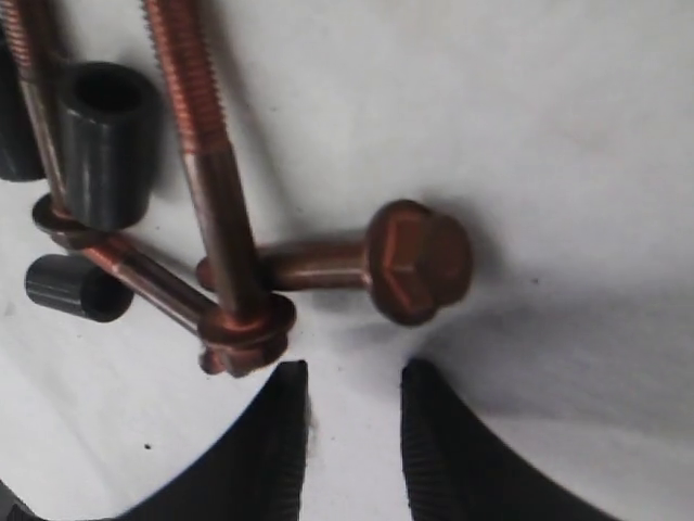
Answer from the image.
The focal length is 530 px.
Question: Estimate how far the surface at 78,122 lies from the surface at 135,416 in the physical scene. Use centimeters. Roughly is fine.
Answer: Roughly 18 cm.

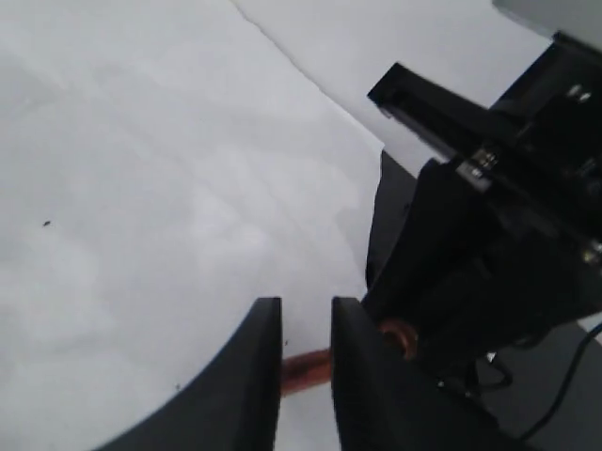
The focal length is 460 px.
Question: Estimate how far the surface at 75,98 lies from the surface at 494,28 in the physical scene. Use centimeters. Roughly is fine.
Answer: Roughly 49 cm.

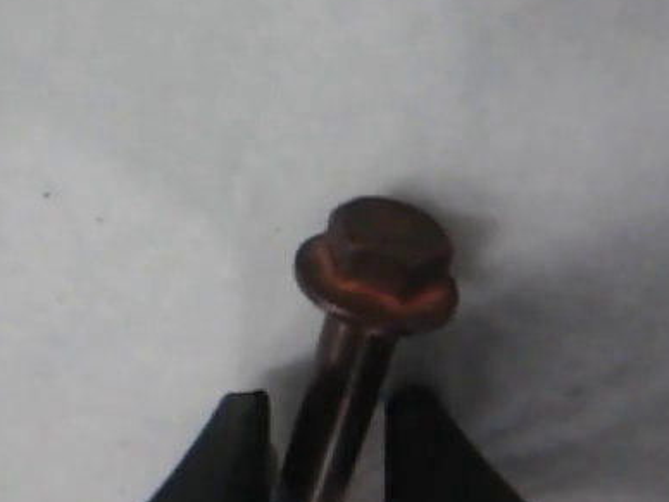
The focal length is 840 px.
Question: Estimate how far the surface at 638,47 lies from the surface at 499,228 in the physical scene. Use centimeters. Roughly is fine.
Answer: Roughly 3 cm.

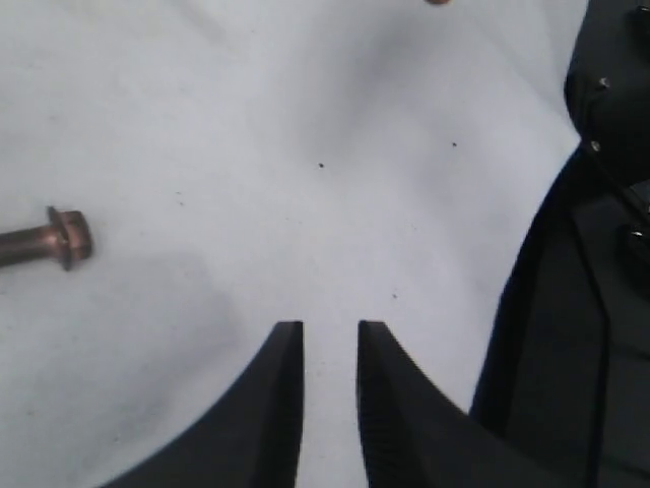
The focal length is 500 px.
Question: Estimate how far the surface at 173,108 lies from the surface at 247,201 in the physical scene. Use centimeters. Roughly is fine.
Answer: Roughly 5 cm.

